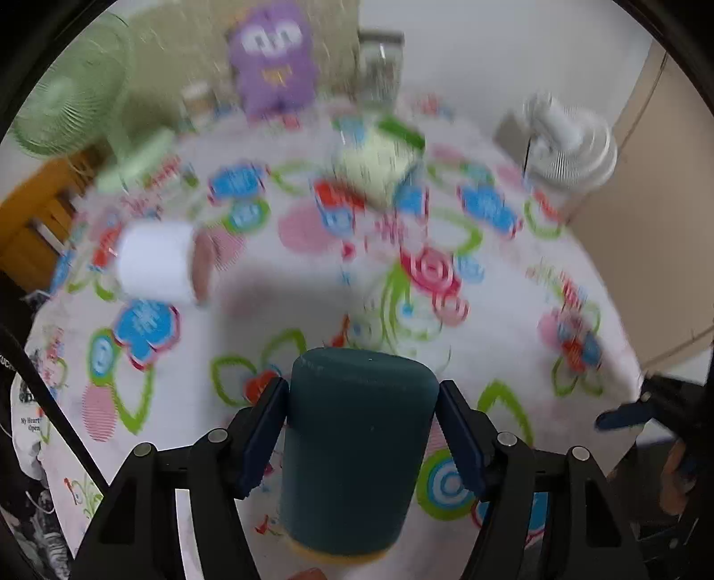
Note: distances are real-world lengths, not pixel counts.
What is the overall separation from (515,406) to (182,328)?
273mm

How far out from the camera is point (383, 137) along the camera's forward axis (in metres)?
0.21

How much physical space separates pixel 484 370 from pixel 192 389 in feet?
0.73

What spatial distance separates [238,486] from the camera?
0.196ft

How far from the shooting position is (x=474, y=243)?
9.57 inches

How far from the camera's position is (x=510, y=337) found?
20.4 cm

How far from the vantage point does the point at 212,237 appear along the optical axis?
0.754ft

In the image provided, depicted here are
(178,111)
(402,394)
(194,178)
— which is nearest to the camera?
(402,394)

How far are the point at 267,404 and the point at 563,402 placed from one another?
0.768 feet

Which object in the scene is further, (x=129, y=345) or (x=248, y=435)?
(x=129, y=345)

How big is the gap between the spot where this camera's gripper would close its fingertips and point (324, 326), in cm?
7.7

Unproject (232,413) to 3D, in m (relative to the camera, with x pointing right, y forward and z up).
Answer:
(-0.089, 0.167, -0.071)

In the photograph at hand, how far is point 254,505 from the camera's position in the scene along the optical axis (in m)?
0.14

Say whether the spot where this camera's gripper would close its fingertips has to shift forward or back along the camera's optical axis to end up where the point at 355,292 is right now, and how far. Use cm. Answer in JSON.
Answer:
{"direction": "forward", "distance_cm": 8.2}

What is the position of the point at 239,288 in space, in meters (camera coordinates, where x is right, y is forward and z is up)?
(-0.098, 0.208, 0.018)

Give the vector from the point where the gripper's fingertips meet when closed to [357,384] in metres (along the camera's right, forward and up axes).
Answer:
(-0.001, -0.033, 0.008)

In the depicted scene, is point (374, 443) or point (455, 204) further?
point (455, 204)

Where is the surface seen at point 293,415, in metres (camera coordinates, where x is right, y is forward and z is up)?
(-0.026, 0.103, -0.042)

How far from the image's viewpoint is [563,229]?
27.4cm

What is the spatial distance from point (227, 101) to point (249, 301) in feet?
1.50

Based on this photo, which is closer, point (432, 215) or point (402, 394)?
point (402, 394)

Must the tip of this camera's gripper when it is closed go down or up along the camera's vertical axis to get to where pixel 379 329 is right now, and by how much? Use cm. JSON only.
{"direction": "up", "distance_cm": 2.1}

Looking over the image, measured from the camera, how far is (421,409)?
98mm

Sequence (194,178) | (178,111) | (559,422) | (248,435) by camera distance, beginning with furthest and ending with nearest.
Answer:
(178,111) > (194,178) > (559,422) > (248,435)

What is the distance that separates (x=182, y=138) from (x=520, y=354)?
0.56 metres

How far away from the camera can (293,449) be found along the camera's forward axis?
101 mm

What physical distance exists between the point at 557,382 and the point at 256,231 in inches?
11.94
